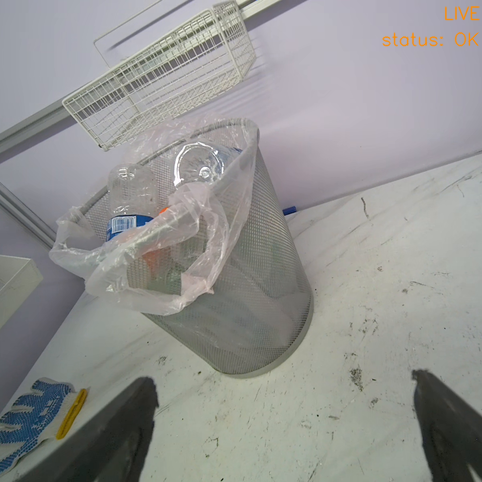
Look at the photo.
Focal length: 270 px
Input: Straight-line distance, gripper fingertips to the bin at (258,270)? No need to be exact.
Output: 9 in
